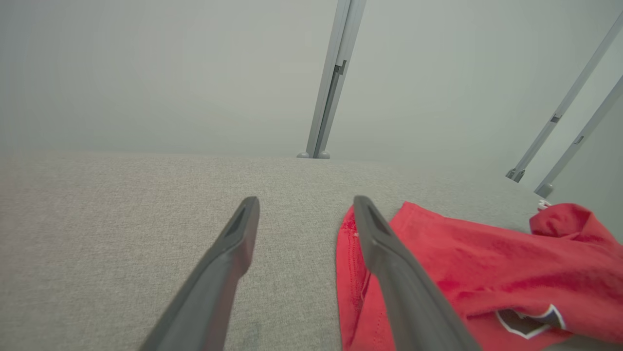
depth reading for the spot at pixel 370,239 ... 8 centimetres.
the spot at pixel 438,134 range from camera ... 84 centimetres.
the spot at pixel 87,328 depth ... 13 centimetres.
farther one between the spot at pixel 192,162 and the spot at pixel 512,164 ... The spot at pixel 512,164.
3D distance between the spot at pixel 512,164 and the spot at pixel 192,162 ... 133 centimetres.
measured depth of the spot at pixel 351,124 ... 72 centimetres.
